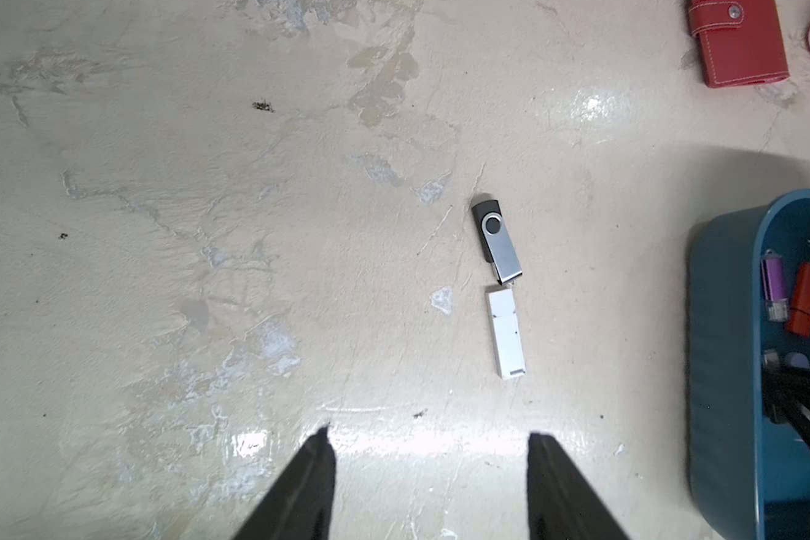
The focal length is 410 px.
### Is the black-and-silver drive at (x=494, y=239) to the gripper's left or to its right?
Right for the black-and-silver drive at (x=494, y=239).

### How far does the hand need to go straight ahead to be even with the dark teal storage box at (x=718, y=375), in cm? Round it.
That'd be 14 cm.

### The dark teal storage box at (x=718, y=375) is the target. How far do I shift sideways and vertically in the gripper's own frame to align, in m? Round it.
Go 0.19 m right and 0.12 m down.

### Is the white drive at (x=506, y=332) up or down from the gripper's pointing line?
It's down in the gripper's frame.

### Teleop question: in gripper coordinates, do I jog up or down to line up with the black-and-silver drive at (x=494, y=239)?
Move down.

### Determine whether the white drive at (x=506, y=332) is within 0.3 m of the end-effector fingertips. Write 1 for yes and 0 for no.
1

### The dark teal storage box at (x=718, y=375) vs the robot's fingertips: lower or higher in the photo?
The dark teal storage box at (x=718, y=375) is higher in the photo.

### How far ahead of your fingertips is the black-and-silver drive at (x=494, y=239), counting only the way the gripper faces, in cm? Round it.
Something like 18 cm.

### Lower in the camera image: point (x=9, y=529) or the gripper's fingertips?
In the camera image, point (x=9, y=529) appears lower than the gripper's fingertips.

